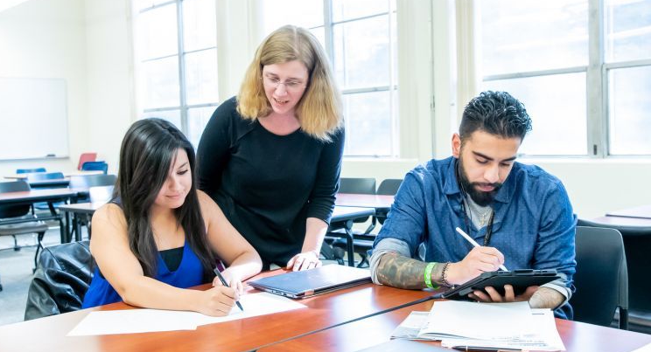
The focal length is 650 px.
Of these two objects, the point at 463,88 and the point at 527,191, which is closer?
the point at 527,191

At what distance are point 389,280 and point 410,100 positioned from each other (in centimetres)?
420

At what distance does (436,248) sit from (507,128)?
16.5 inches

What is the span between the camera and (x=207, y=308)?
149 centimetres

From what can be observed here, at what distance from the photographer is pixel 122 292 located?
5.40 ft

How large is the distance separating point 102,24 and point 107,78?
0.86 meters

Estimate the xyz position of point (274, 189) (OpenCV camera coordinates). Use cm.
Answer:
(-17, 5, 219)

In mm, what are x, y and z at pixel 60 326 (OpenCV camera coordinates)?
(-585, 333, 1440)

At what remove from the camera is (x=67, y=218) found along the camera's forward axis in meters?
5.30

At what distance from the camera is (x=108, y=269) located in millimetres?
1698

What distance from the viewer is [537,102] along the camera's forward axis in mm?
5275

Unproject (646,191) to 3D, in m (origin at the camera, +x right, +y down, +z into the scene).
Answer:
(2.18, 0.11, 4.42)

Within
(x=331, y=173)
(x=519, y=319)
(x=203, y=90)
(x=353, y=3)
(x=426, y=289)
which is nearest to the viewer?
(x=519, y=319)

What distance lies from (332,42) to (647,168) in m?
3.46

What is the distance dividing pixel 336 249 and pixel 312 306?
253 centimetres

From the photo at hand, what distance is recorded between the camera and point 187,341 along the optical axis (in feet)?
4.23

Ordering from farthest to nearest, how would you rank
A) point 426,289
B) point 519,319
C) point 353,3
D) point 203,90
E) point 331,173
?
point 203,90, point 353,3, point 331,173, point 426,289, point 519,319

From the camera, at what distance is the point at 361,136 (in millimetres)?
6672

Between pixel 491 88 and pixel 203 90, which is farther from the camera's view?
pixel 203 90

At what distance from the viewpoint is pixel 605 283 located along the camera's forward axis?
1.87 metres

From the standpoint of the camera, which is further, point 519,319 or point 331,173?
point 331,173

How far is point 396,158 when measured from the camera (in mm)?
6098

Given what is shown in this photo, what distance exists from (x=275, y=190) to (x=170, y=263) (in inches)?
18.8
